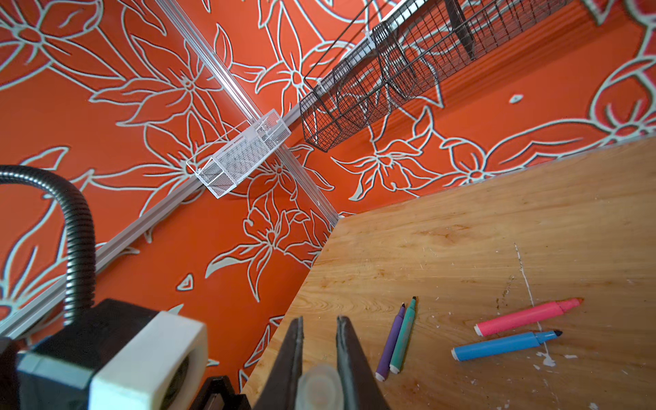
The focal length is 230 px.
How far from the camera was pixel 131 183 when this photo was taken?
21.52 inches

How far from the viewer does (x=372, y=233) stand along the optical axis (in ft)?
2.24

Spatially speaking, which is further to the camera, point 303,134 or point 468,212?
point 303,134

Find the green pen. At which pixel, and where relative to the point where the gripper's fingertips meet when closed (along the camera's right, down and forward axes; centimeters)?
[403,337], offset (13.8, 16.4, 28.2)

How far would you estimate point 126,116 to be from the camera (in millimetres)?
572

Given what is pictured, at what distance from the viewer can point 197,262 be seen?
598mm

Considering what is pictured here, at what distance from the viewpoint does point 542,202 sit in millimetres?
405

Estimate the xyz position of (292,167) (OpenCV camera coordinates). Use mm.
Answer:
(-103, -109, 856)

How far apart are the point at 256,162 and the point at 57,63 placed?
0.47 meters

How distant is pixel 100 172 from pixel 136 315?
60.6 centimetres

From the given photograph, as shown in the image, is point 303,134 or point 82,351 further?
point 303,134

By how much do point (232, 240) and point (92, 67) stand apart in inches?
20.36

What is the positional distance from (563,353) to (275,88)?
775 mm

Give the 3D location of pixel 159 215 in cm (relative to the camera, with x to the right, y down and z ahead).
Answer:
(-38.5, 3.7, 54.7)

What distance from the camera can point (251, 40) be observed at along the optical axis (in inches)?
25.48

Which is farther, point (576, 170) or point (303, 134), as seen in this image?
point (303, 134)

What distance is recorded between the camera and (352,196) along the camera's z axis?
832 millimetres

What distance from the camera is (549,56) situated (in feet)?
1.30
